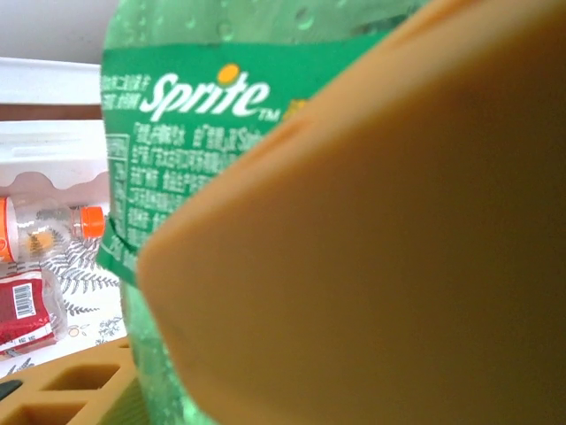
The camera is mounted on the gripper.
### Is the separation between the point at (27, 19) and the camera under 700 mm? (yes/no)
yes

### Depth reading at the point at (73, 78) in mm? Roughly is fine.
350 mm

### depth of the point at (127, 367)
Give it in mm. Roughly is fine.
68 mm

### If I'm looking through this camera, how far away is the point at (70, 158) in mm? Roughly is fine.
302 mm

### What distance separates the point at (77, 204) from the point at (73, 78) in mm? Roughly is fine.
129 mm

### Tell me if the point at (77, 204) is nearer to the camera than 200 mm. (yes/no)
no

